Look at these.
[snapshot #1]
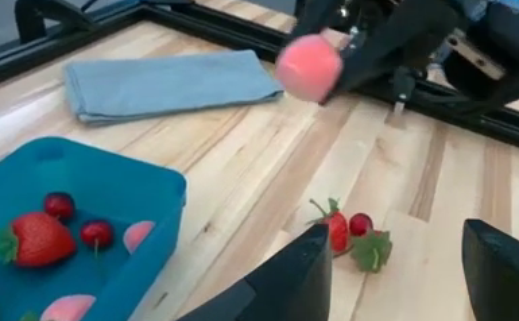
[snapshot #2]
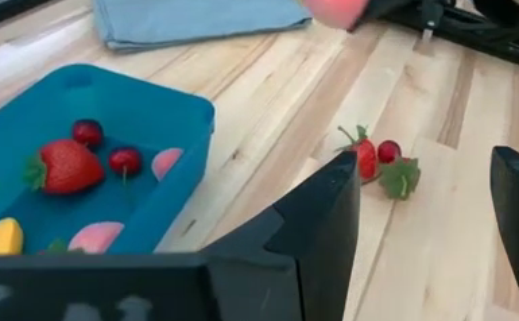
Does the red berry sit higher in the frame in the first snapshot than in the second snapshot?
No.
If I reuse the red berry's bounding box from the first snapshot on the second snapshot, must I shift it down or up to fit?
Up.
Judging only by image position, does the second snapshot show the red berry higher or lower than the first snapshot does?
Higher.
